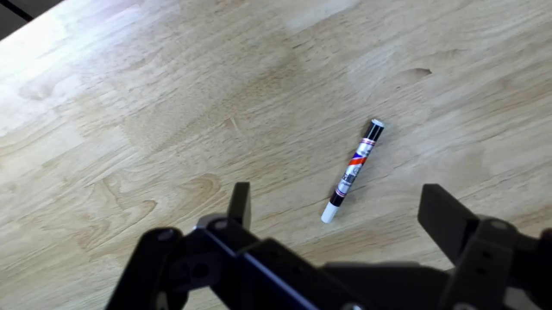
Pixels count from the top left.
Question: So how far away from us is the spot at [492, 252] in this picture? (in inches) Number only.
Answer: 3.6

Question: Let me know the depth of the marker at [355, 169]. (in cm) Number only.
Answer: 37.6

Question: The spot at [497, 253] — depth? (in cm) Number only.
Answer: 9.2

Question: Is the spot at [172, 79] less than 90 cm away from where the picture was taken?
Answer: Yes.

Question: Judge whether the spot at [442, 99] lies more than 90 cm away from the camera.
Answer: No.

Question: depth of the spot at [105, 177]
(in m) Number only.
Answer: 0.415

